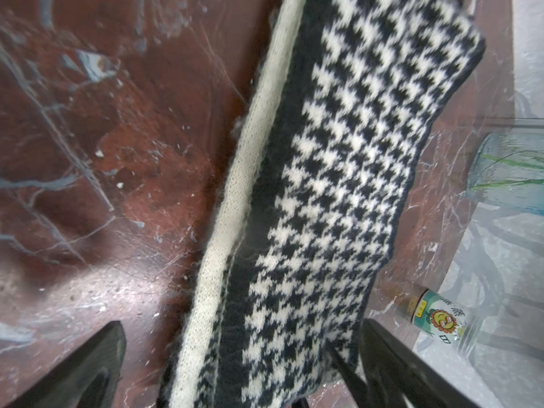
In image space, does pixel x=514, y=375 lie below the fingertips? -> Yes.
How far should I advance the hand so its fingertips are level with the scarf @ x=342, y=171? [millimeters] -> Approx. 93 mm.
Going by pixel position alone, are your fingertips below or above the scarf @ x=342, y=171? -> In the shot, the fingertips are below the scarf @ x=342, y=171.
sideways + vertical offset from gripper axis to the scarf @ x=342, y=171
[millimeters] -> The gripper should go 71 mm right and 30 mm up.
